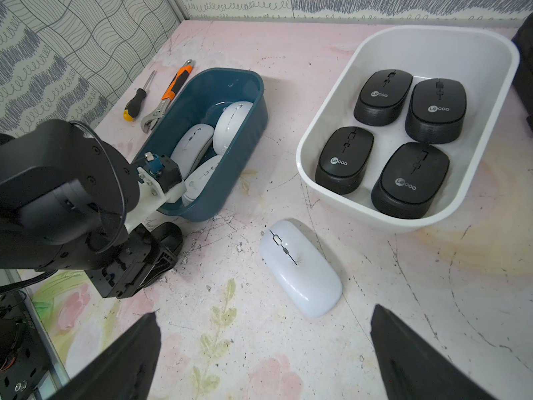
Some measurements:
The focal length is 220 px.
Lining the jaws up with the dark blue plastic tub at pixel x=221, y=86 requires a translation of 8 cm to the left and 7 cm up.
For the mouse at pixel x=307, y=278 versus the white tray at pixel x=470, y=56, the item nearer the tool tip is the mouse.
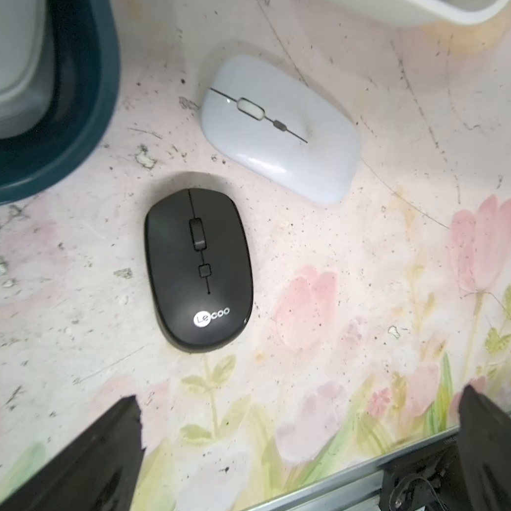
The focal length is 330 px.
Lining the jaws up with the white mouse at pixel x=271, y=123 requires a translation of 2 cm to the left and 5 cm up.
